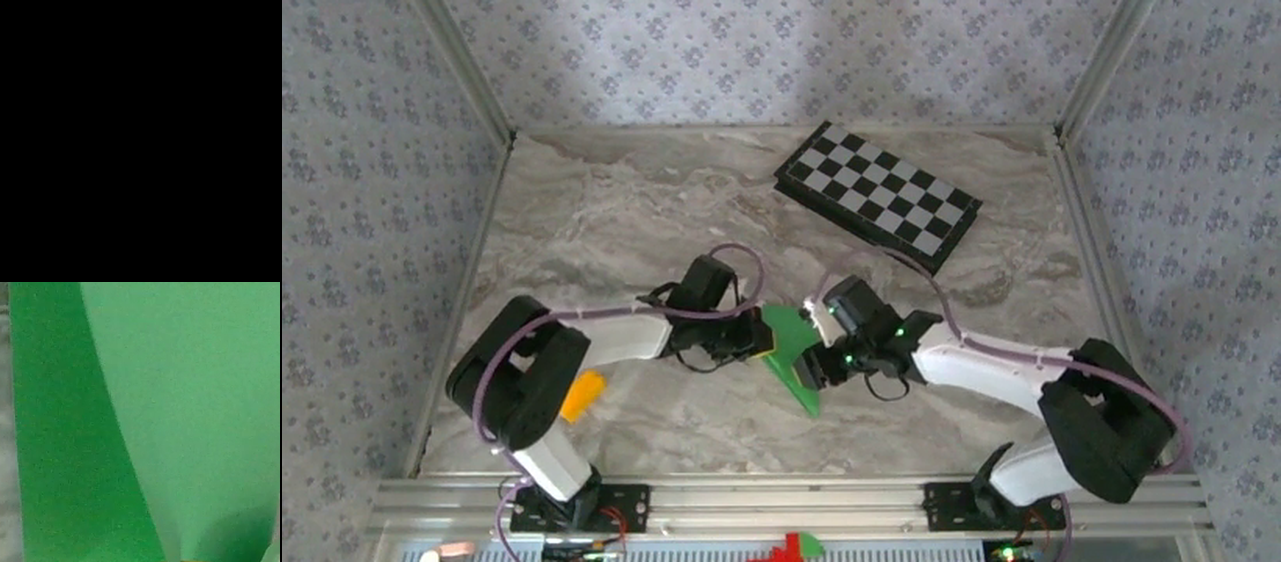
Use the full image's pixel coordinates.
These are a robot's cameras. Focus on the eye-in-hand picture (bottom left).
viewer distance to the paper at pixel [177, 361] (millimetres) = 110
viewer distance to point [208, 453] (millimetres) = 127
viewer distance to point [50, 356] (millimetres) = 87
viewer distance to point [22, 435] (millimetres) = 88
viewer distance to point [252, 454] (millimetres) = 143
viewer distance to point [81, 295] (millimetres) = 88
